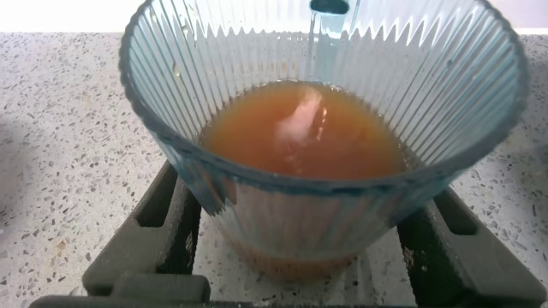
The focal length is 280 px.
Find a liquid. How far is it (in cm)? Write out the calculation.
Pixel: (297, 129)
Endpoints: (214, 120), (395, 138)
Size in pixels = √((395 - 214)² + (138 - 120)²) = 182 px
Physical size ≈ 7.8 cm
Depth = focal length · physical size / size in pixels = 280 · 7.8 / 182 = 12.0 cm
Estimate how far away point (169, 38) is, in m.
0.090
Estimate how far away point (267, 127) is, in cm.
12.3
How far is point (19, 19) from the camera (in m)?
0.259
